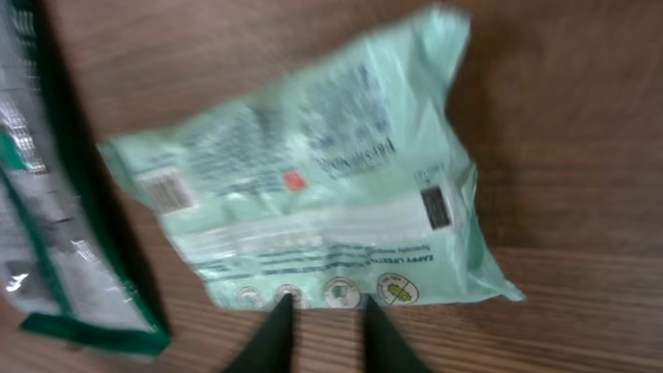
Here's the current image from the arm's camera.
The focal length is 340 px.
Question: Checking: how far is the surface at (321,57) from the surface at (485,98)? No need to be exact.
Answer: 5 centimeters.

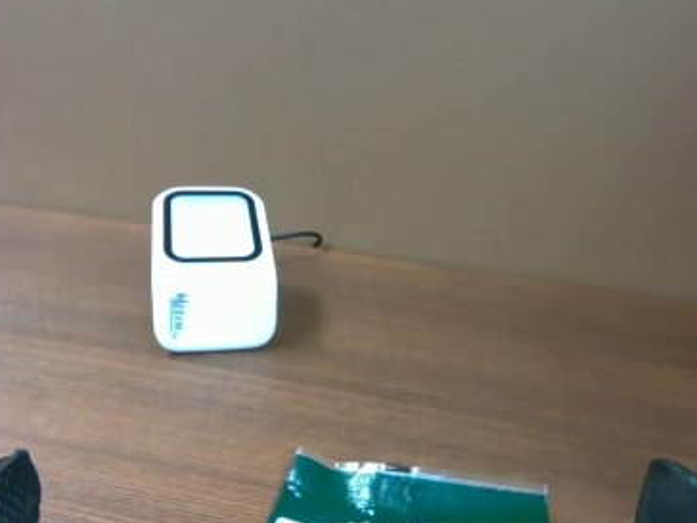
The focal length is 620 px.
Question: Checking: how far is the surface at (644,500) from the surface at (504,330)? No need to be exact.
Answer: 44 centimeters.

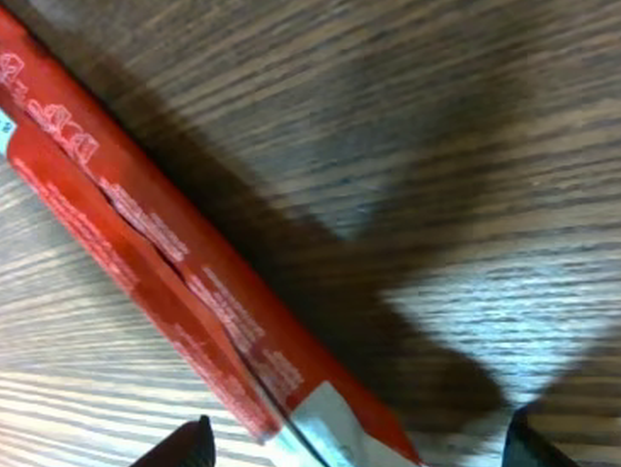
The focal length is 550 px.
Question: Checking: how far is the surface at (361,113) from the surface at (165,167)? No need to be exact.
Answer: 5 centimeters.

